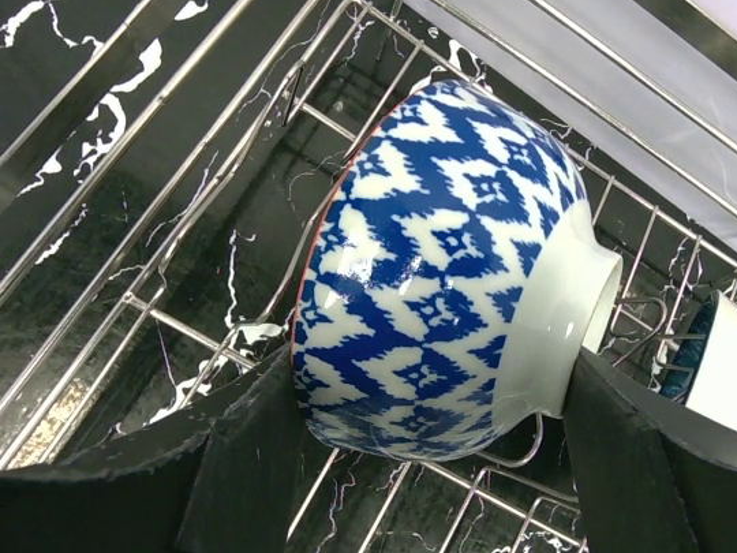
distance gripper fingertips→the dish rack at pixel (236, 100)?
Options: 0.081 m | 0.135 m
0.135 m
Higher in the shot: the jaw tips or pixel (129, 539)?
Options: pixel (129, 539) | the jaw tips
the jaw tips
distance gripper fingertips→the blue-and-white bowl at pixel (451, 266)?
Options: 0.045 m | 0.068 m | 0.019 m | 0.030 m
0.045 m
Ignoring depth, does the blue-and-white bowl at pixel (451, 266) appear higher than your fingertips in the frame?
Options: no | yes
yes
